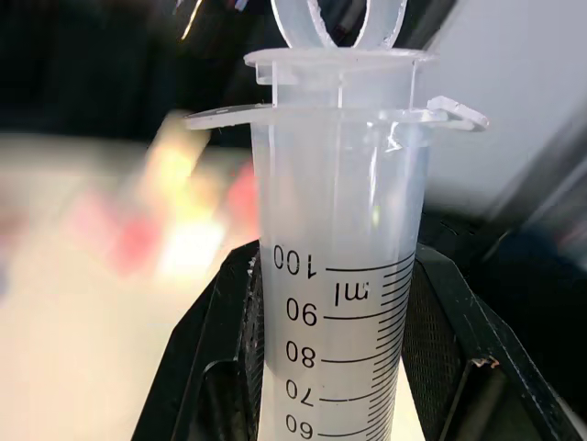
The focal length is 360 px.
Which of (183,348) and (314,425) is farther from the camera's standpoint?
(314,425)

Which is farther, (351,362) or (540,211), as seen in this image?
(540,211)

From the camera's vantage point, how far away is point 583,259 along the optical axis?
2.513ft

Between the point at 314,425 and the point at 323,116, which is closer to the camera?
the point at 323,116

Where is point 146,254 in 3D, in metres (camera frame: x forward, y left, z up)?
(0.403, 0.161, -0.036)

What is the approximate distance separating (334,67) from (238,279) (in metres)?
0.045

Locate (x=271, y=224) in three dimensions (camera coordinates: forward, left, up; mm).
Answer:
(73, 4, -1)

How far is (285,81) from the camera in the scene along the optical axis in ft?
0.224

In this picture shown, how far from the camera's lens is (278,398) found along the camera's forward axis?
86mm

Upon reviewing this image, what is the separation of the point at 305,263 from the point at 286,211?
0.41 inches

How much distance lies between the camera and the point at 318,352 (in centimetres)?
7.5

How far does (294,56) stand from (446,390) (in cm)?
6.6

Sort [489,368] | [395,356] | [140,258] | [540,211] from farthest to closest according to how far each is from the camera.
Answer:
[540,211] > [140,258] > [395,356] > [489,368]

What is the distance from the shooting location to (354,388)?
0.079 metres

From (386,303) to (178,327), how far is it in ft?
0.132

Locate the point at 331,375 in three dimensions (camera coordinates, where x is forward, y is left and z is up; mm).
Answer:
(77, -9, -33)

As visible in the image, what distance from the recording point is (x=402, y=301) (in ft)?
0.251

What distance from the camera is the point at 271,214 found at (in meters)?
0.072

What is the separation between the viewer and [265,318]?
3.25 inches

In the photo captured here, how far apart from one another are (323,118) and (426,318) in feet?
0.145

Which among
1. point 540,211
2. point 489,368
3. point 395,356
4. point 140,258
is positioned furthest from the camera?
point 540,211

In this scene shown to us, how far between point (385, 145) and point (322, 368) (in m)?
0.047

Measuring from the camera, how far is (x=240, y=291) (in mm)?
71
